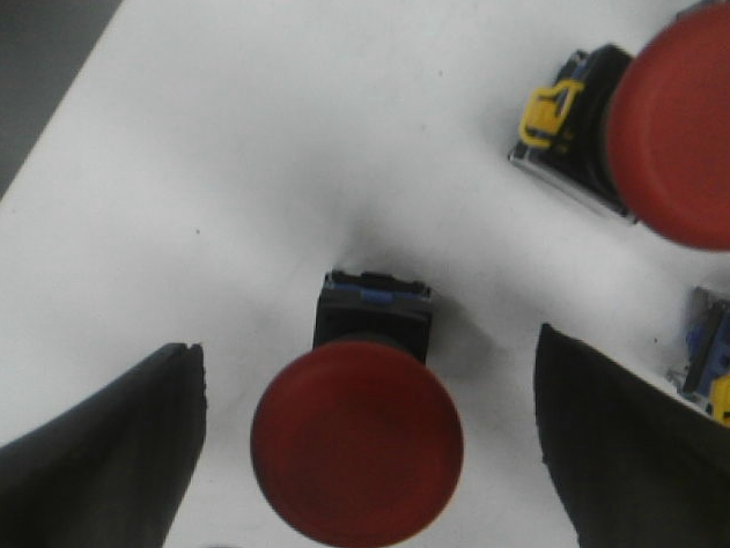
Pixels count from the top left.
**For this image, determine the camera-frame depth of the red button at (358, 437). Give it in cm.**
10.2 cm.

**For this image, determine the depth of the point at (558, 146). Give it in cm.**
12.7 cm.

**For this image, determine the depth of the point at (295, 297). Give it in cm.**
17.3 cm.

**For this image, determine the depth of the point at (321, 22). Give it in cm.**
15.6 cm.

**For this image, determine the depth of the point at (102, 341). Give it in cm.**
17.8 cm.

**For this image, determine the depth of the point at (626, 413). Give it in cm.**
8.8 cm.

